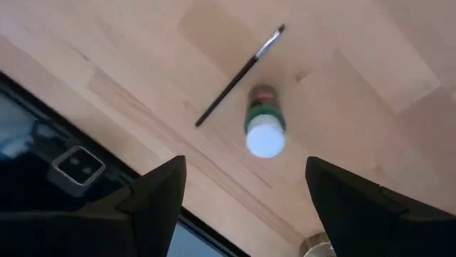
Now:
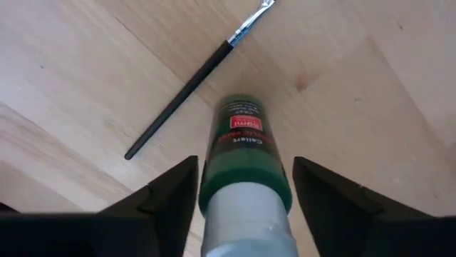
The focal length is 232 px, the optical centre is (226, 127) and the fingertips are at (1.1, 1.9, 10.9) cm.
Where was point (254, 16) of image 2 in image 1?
[269, 41]
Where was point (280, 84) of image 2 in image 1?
[286, 78]
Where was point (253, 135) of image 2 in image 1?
[269, 99]
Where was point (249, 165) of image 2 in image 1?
[266, 108]
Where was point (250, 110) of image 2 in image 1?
[268, 90]
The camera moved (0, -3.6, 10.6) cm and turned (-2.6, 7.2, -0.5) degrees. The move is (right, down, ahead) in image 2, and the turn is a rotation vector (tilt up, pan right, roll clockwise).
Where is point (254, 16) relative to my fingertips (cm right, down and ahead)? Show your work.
Match in image 1: (269, 41)
Lens distortion: small
Without the rotation = (269, 41) rotated by (2.6, -7.2, 0.5) degrees = (241, 31)
Shift in y = 31 - 16 = 15 px
Pixels from centre = 31 - 127 = -96 px
Depth = (focal length * move down - pixels from centre * move ahead) / shift = (232 * (-3.6) - (-96) * 10.6) / 15 = (-835.2 - (-1017.6)) / 15 = 182.4 / 15 = 12.2 cm
Right of the camera = (x - centre x) * depth / focal length = (254 - 226) * 12.2 / 232 = 1.5 cm
Down from the camera = (y - centre y) * depth / focal length = (16 - 127) * 12.2 / 232 = -5.8 cm
From the fingertips = (right, down, depth) - fingertips = (1.5, -5.8, 12.2) - (1.1, 1.9, 10.9) = (0.4, -7.7, 1.3) cm
Would closing now pinch that exact spot? no
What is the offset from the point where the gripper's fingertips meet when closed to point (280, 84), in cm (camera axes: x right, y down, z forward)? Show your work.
Match in image 1: (286, 78)
Lens distortion: small
Without the rotation = (286, 78) rotated by (2.6, -7.2, 0.5) degrees = (257, 69)
Shift in x = 257 - 280 = -23 px
Pixels from centre = 257 - 226 = 31 px
Depth = (focal length * move right - pixels from centre * move ahead) / shift = (232 * 0 - 31 * 10.6) / (-23) = (0 - 328.6) / (-23) = -328.6 / (-23) = 14.3 cm
Right of the camera = (x - centre x) * depth / focal length = (280 - 226) * 14.3 / 232 = 3.3 cm
Down from the camera = (y - centre y) * depth / focal length = (84 - 127) * 14.3 / 232 = -2.7 cm
From the fingertips = (right, down, depth) - fingertips = (3.3, -2.7, 14.3) - (1.1, 1.9, 10.9) = (2.2, -4.6, 3.4) cm
Would closing now pinch that exact spot? no
